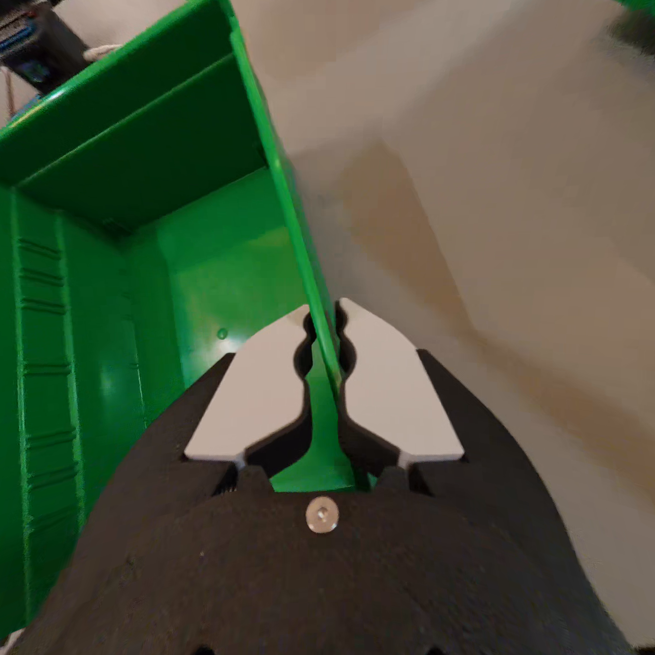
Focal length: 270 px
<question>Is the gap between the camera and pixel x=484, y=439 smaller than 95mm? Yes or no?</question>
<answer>yes</answer>
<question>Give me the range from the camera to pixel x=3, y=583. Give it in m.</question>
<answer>I'd say 0.14m.</answer>
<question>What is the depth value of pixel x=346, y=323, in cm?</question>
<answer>It's about 11cm away.</answer>
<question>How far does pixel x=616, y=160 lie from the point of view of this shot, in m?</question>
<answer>Depth: 0.17m.</answer>
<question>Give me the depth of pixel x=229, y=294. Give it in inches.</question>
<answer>Depth: 9in.</answer>
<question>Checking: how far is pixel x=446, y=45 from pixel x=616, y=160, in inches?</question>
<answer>Just about 6in.</answer>
